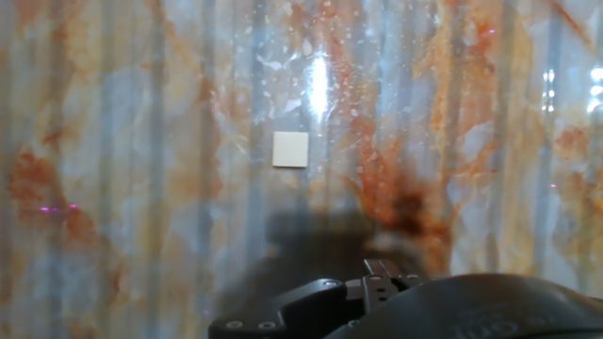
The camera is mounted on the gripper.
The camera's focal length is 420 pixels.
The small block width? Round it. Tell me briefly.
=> About 3 cm, judging by the image.
